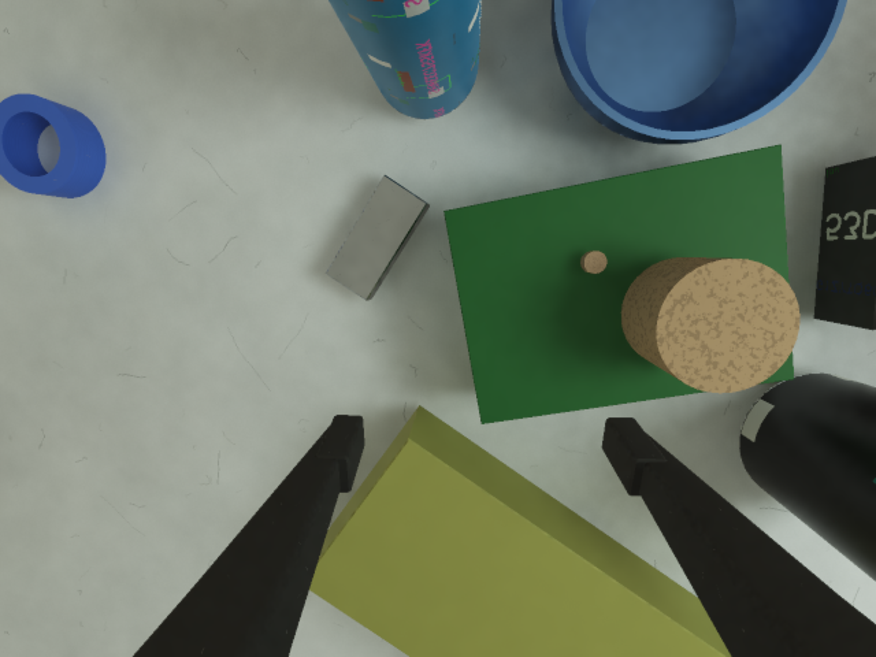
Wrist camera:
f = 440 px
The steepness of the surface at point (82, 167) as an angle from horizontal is 90 deg.
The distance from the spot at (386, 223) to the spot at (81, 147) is 0.165 m.
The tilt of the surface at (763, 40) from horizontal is 48 deg.
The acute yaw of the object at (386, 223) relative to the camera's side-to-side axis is 57 deg.
